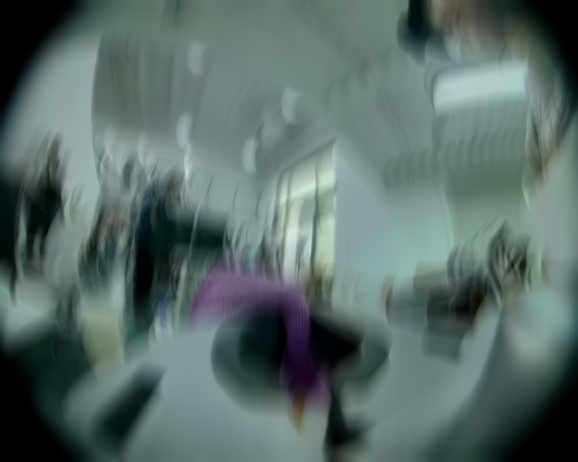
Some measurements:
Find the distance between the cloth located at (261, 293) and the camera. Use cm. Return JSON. {"value_cm": 8}
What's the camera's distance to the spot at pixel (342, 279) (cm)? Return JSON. {"value_cm": 290}
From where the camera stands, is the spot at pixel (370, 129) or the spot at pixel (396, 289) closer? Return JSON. {"value": "spot at pixel (370, 129)"}
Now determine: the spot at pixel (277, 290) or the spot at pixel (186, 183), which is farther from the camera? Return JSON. {"value": "spot at pixel (186, 183)"}
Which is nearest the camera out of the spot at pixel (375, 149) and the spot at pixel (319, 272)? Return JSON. {"value": "spot at pixel (375, 149)"}
